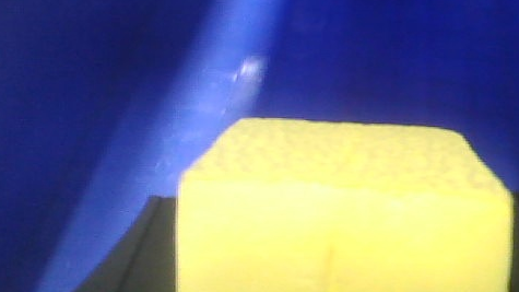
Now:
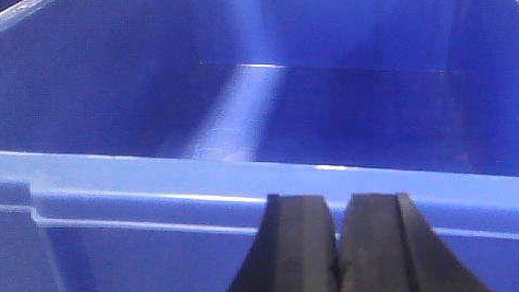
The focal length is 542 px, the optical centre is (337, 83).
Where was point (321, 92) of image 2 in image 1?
[337, 16]
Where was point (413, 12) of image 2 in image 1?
out of view
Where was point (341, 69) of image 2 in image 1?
out of view
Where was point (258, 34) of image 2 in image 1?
out of view
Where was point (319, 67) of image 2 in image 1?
out of view
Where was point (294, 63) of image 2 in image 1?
out of view
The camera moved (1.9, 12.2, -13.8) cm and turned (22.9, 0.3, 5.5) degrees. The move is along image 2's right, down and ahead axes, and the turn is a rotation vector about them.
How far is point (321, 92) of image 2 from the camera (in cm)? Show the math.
Match in image 1: (337, 16)
Lens distortion: small
Without the rotation = (337, 16) rotated by (-22.9, -0.3, -5.5) degrees = (338, 237)
Shift in y = 237 - 92 = 145 px
Pixels from centre = 237 - 83 = 154 px
Depth = (focal length · move down - pixels from centre · move ahead) / shift = (542 · 12.2 - 154 · (-13.8)) / 145 = (6612.4 - (-2125.2)) / 145 = 8737.6 / 145 = 60.3 cm
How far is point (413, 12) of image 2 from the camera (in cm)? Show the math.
Match in image 1: out of view, so can't triangulate
Depth by eye ≈ 62.9 cm
